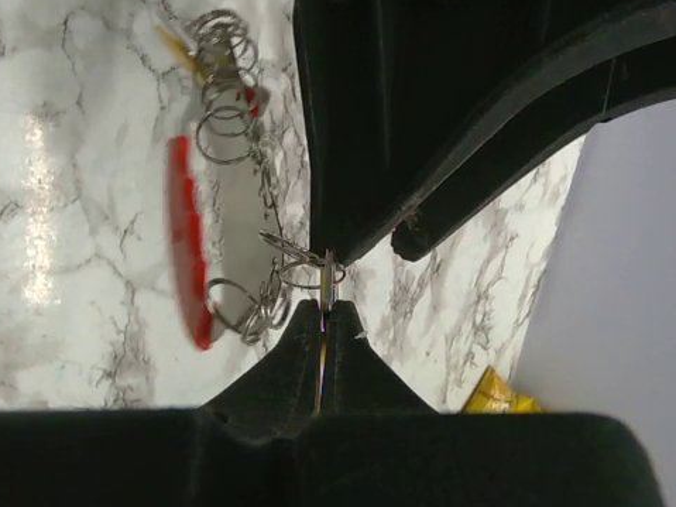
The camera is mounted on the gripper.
- farther from camera (the spot at (247, 158) vs the spot at (357, 194)): The spot at (247, 158).
- farther from camera (the spot at (220, 384) vs the spot at (522, 10)): The spot at (220, 384).
- the spot at (592, 213) camera range: 65.1 cm.
- distance between the spot at (357, 194) and the spot at (534, 223): 53.1 cm.
- the spot at (534, 223) distance from viewpoint: 64.3 cm.
